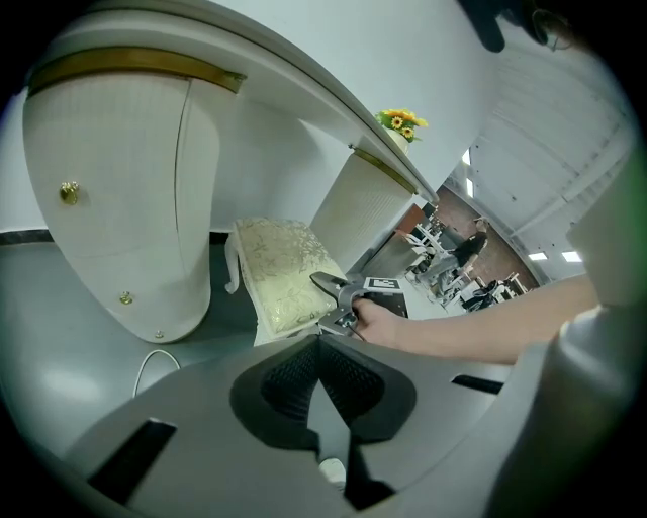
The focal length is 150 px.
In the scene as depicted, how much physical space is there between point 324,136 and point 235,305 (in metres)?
0.86

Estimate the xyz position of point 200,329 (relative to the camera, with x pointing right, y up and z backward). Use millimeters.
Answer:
(-459, -275, -460)

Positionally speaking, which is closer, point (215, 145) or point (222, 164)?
point (215, 145)

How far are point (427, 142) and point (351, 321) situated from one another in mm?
1349

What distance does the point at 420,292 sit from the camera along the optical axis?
241.5cm

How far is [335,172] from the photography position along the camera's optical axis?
0.78 metres

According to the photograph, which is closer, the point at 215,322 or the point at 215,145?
the point at 215,145

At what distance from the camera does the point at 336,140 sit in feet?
2.09

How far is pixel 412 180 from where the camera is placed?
34.3cm

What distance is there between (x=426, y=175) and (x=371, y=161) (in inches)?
45.49

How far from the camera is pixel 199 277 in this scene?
0.37m

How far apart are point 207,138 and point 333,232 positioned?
1.512ft

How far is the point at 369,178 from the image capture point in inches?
16.92

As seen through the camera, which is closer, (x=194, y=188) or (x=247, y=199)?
(x=194, y=188)

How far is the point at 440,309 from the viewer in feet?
7.94

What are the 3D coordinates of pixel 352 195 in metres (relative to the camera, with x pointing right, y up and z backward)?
(0.102, 0.202, -0.476)

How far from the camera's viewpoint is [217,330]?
49.5cm
